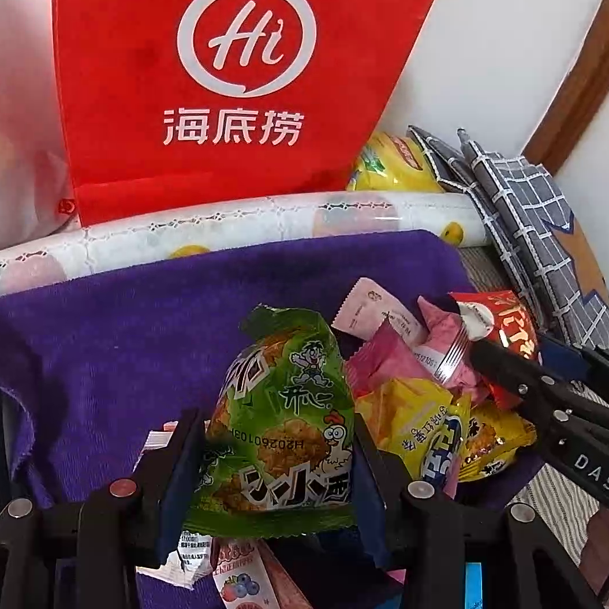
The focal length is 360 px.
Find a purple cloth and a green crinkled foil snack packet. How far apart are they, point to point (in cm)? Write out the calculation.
Purple cloth: at (99, 358), depth ≈ 18.9 cm
Green crinkled foil snack packet: at (276, 473), depth ≈ 9.7 cm
Gap across the image ≈ 10.5 cm
Depth gap = 18.9 − 9.7 = 9.2 cm
Distance = √(gap across the image² + depth gap²) = √(10.5² + 9.2²) = 14.0 cm
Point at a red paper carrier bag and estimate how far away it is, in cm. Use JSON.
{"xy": [221, 68], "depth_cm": 16.9}
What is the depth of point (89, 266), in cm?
18.4
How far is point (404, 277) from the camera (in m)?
0.269
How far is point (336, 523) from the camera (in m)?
0.103
